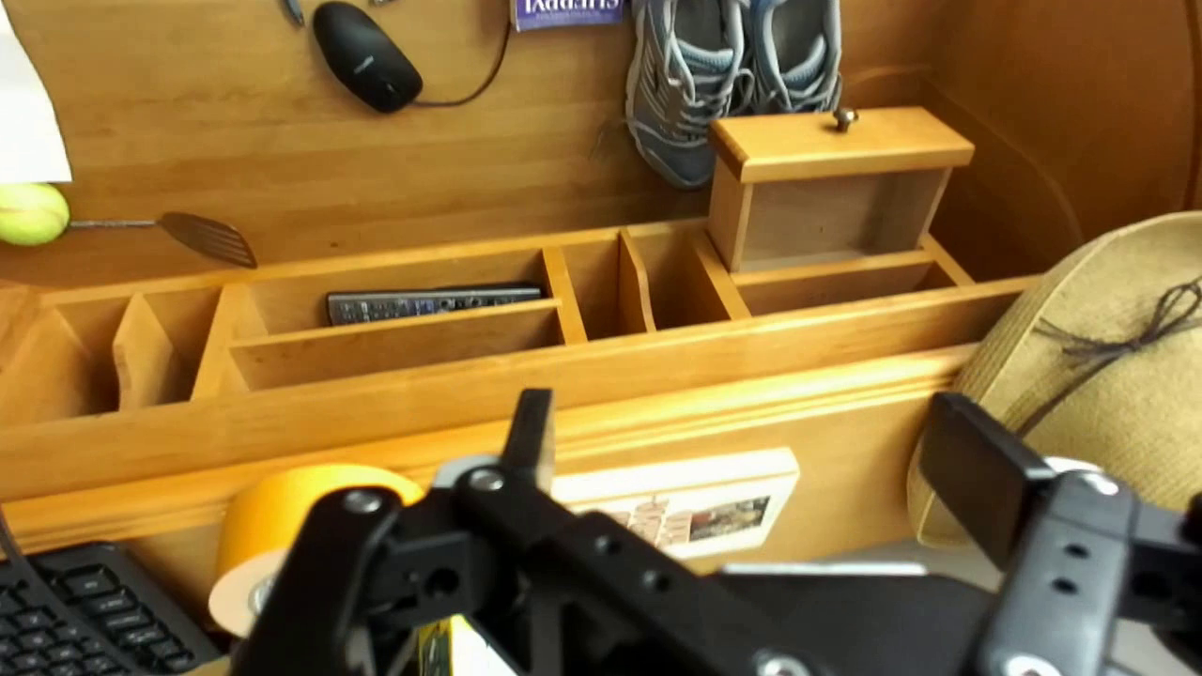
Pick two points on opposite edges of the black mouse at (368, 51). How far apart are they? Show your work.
Real size ≈ 5.9 cm
Edge pixels: (337, 80), (386, 35)
Size in pixels = √((386 - 337)² + (80 - 35)²) = 67 px
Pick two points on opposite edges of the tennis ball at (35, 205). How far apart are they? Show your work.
Real size ≈ 5.5 cm
Edge pixels: (35, 183), (35, 245)
Size in pixels = 245 - 183 = 62 px
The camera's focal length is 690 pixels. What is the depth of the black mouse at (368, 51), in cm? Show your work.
Depth = focal length × real size / size in pixels = 690 × 5.9 / 67 = 60.8 cm
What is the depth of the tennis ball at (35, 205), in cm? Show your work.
Depth = focal length × real size / size in pixels = 690 × 5.5 / 62 = 61.2 cm
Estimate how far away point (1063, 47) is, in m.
0.617
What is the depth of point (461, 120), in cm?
68.9
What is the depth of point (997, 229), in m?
0.705
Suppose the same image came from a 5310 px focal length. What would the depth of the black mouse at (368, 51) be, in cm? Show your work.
Depth = focal length × real size / size in pixels = 5310 × 5.9 / 67 = 467.6 cm
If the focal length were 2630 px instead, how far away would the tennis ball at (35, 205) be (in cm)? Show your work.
Depth = focal length × real size / size in pixels = 2630 × 5.5 / 62 = 233.3 cm
